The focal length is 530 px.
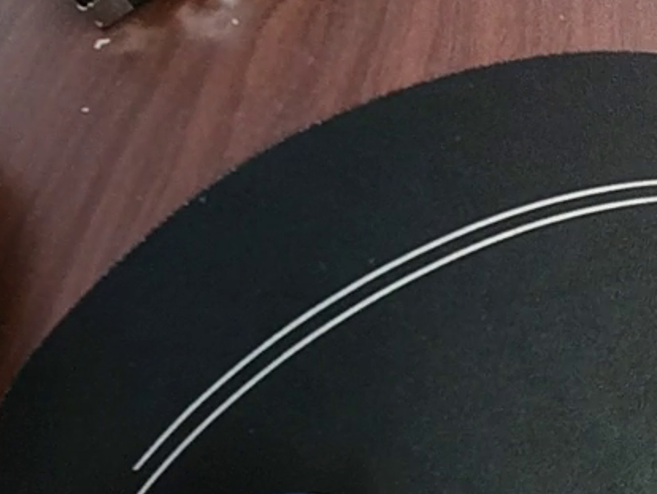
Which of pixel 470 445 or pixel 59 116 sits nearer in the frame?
pixel 470 445

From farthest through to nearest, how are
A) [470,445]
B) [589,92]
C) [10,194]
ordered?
[10,194]
[589,92]
[470,445]

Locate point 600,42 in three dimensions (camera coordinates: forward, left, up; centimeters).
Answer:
(15.0, -8.8, 6.7)

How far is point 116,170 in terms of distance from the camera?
15.8cm

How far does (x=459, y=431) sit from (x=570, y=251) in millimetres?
52

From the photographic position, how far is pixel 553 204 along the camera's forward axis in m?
0.130

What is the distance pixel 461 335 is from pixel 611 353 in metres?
0.038

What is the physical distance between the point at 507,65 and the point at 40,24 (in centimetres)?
18.8

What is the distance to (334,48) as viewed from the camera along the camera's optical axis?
0.162m

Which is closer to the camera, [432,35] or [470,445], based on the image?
[470,445]

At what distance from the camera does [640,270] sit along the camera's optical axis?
0.395 ft

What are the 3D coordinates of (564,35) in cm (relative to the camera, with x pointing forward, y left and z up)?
(15.3, -7.6, 6.8)

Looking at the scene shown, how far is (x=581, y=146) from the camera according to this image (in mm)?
135

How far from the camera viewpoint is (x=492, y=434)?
112mm

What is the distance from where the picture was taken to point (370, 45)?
160mm

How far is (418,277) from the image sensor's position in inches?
5.06

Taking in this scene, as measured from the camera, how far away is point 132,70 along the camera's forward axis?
0.567 feet

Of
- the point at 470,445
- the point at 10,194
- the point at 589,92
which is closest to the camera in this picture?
the point at 470,445

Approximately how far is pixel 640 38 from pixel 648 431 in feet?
0.402

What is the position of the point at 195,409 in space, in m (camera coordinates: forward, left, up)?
(0.124, 0.032, -0.040)

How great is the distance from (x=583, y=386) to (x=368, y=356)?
5.2cm

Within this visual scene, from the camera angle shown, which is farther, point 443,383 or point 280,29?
point 280,29

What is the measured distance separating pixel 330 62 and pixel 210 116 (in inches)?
1.61
